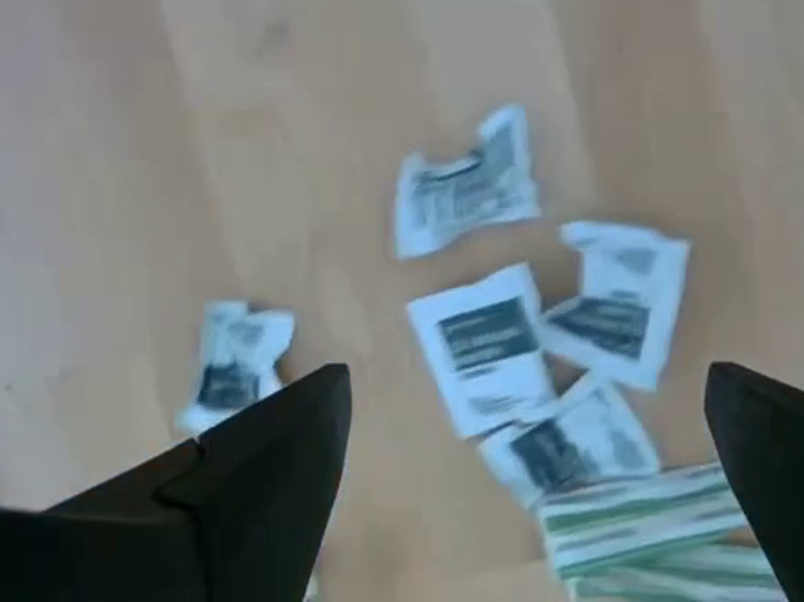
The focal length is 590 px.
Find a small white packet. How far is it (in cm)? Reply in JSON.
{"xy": [586, 447], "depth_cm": 21.4}
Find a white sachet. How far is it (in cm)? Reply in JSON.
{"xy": [245, 338], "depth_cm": 22.5}
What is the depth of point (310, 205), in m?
0.220
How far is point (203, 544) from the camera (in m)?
0.060
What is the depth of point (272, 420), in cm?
8.1
